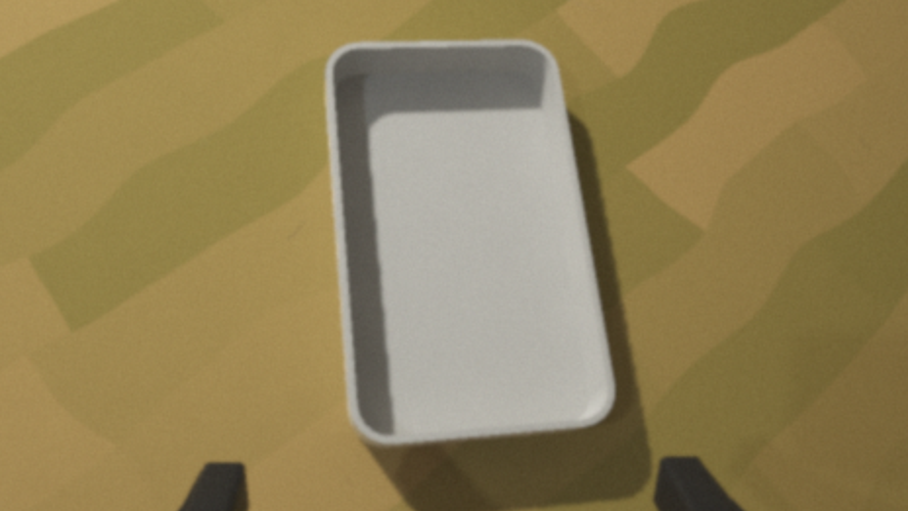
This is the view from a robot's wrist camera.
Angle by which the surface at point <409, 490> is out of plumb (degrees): 90 degrees
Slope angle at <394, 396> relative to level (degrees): 0 degrees
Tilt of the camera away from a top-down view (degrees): 22 degrees
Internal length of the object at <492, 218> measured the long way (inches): 4 inches
